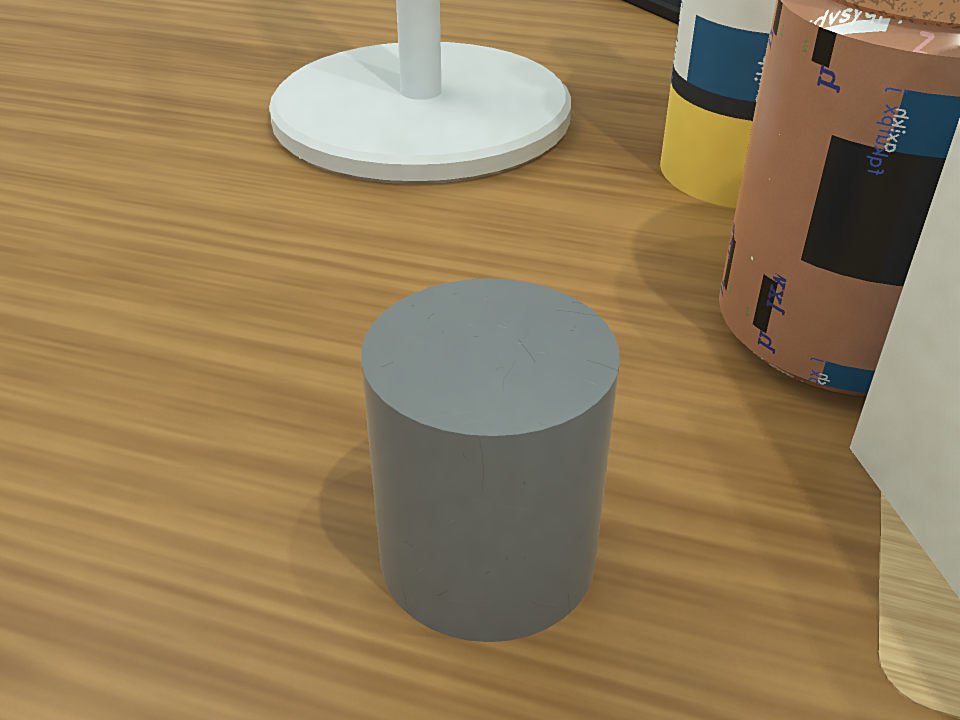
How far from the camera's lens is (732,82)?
37.6 centimetres

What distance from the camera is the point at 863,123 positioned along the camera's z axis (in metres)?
0.251

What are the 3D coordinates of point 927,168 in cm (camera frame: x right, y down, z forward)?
(11.9, -5.1, 25.0)

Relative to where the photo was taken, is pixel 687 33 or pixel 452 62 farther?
pixel 452 62

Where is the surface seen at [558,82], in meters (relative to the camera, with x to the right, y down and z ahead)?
(0.040, -0.142, 0.481)

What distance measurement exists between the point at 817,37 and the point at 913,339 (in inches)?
3.33

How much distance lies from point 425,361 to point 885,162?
140 mm

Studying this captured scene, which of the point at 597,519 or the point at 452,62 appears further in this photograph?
the point at 452,62

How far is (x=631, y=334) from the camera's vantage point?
333 mm

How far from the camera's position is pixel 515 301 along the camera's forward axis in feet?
0.746

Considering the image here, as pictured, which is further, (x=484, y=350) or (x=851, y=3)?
(x=851, y=3)

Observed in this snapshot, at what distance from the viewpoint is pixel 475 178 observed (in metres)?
0.426

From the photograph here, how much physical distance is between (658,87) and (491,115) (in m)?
0.117

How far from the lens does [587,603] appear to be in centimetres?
24.1

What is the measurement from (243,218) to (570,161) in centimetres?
15.3

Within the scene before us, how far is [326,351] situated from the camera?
12.77 inches

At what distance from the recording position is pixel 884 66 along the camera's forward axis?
241 millimetres
